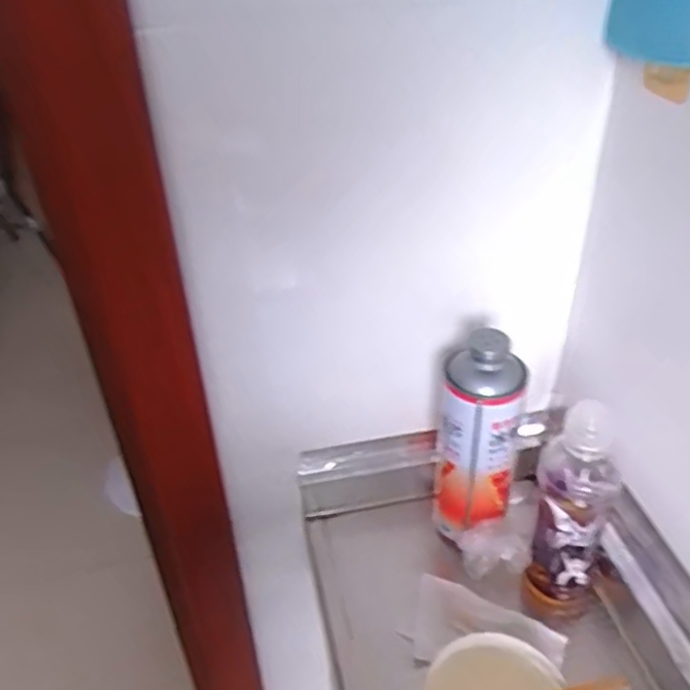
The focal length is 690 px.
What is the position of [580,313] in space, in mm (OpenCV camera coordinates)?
(245, -33, 718)

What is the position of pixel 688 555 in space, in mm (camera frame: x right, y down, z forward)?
(315, 193, 634)

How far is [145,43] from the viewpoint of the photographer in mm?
511

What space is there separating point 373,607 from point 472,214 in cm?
48.2

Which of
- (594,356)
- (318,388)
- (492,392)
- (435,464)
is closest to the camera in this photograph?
(492,392)

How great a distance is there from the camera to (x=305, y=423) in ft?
2.985

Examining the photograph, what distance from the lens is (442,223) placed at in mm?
815

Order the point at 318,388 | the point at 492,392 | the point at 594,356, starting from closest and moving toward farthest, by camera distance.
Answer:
the point at 492,392
the point at 594,356
the point at 318,388

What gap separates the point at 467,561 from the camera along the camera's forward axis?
702 mm

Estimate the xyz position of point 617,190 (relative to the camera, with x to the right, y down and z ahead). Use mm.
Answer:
(251, -143, 636)

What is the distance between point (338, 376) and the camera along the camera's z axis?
0.892 m

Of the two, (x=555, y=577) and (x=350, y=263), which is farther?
(x=350, y=263)

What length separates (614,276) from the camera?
68.0 centimetres

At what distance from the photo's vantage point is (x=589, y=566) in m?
0.669

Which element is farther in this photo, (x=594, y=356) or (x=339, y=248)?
(x=339, y=248)

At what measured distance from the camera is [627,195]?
63.4 cm

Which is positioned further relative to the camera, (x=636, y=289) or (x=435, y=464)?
(x=435, y=464)

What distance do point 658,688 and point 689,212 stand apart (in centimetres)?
43.0

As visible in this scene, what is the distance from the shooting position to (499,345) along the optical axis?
2.074 ft

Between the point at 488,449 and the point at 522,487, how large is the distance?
0.223 m

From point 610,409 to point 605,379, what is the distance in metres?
0.031

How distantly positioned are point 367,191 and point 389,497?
35.7 cm
